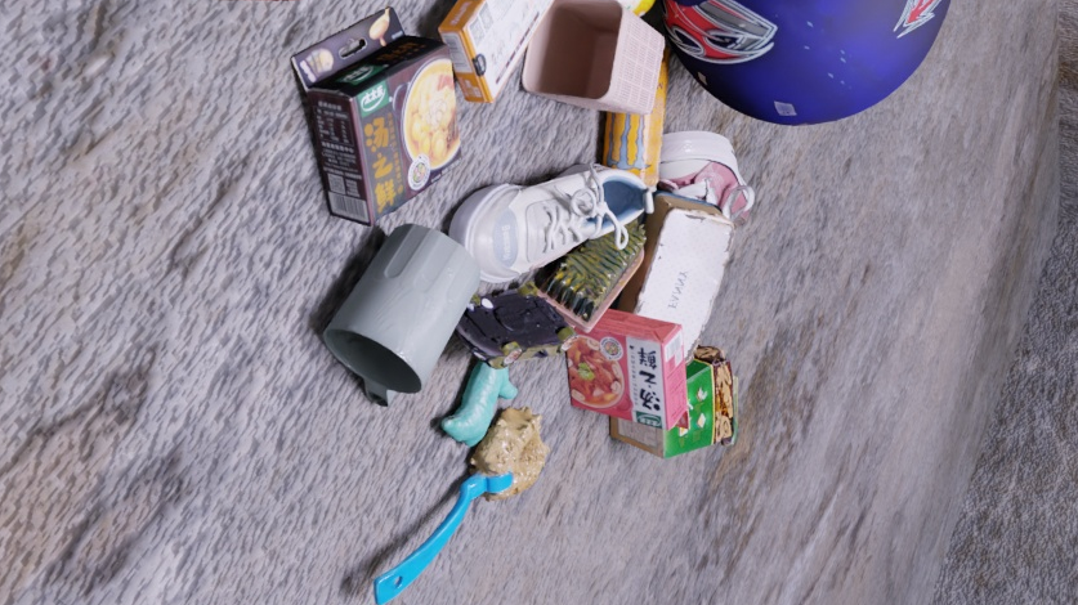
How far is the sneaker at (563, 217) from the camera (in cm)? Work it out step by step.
Edges: (462, 245), (648, 187)
Physical size across the view ≈ 17.5 cm
Size in pixels = √((648 - 462)² + (245 - 187)²) = 195 px
Focal length ≈ 1180 px
Distance = focal length × physical size / size in pixels = 1180 × 17.5 / 195 = 105.9 cm
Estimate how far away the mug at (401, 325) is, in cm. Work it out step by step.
Edges: (464, 249), (365, 392)
Physical size across the view ≈ 13.4 cm
Size in pixels = √((464 - 365)² + (392 - 249)²) = 174 px
Distance = focal length × physical size / size in pixels = 1180 × 13.4 / 174 = 90.9 cm
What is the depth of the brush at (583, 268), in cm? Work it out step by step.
Edges: (554, 306), (642, 222)
Physical size across the view ≈ 11.9 cm
Size in pixels = √((642 - 554)² + (306 - 222)²) = 122 px
Distance = focal length × physical size / size in pixels = 1180 × 11.9 / 122 = 115.1 cm
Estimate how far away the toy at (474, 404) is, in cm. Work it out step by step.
Edges: (506, 367), (460, 443)
Physical size across the view ≈ 7.9 cm
Size in pixels = √((506 - 460)² + (443 - 367)²) = 89 px
Distance = focal length × physical size / size in pixels = 1180 × 7.9 / 89 = 104.7 cm
